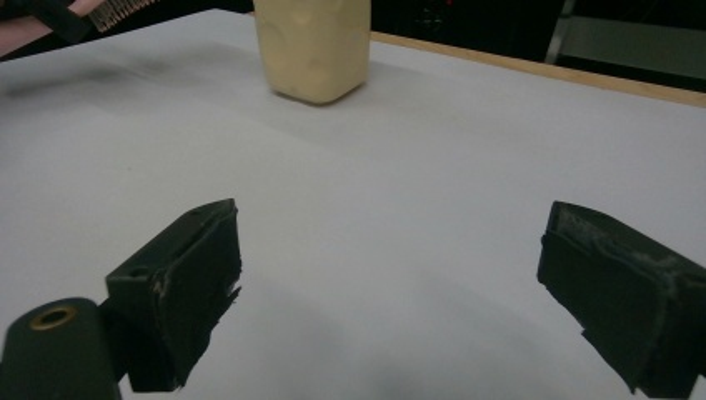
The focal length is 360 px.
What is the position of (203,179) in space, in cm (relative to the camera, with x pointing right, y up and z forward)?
(-10.3, 1.4, 25.0)

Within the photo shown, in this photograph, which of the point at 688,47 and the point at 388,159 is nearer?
the point at 388,159

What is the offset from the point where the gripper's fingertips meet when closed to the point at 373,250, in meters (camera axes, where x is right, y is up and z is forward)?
(0.003, -0.021, 0.085)

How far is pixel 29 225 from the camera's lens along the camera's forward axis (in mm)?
219

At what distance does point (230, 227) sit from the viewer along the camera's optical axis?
0.084 meters

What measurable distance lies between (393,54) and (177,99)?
24.6 cm

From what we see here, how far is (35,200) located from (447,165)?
276mm

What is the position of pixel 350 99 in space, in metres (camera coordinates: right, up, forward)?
(-0.002, 0.095, 0.342)

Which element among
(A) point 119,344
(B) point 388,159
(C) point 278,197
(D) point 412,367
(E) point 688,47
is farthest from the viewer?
(E) point 688,47

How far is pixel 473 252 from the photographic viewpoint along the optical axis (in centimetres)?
19.5

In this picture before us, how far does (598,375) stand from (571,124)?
217mm

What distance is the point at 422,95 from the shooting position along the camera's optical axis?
343mm

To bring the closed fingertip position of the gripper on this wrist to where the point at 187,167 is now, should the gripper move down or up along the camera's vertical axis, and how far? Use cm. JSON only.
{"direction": "up", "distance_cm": 3.0}

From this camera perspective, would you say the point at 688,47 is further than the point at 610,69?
No

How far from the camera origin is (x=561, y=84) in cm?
35.7

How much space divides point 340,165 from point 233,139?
0.311 ft

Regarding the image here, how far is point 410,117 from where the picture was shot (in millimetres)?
311

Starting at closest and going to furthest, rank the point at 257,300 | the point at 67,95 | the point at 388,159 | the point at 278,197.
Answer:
the point at 257,300 < the point at 278,197 < the point at 388,159 < the point at 67,95

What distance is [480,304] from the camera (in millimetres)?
171

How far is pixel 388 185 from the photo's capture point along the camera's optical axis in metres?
0.240

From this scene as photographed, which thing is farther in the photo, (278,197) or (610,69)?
(610,69)

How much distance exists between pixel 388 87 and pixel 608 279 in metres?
0.315

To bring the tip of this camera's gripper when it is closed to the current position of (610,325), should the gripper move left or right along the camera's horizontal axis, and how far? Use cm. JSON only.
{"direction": "right", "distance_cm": 4.3}

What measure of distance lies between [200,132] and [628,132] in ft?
1.128

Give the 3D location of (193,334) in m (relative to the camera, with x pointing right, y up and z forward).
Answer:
(-0.031, -0.026, 0.070)

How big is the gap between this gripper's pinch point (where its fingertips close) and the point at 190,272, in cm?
5.9

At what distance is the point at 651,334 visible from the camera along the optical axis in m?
0.063
